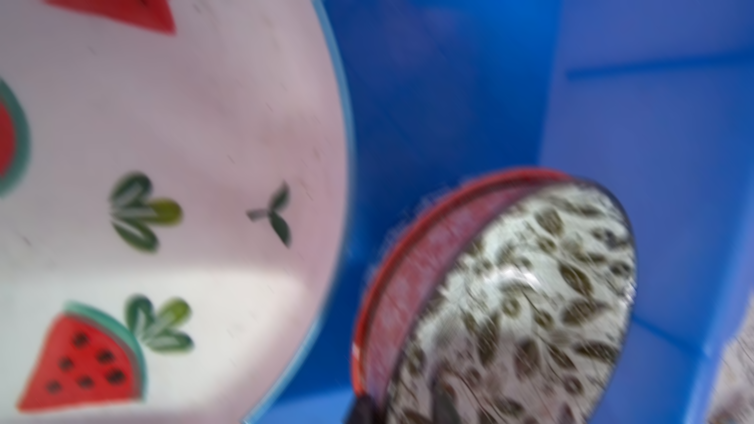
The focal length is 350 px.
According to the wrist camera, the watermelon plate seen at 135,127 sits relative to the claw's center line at 2.5 inches up.
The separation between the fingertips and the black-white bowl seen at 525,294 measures 3.4 inches.
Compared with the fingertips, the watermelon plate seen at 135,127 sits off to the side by 3.0 inches left.
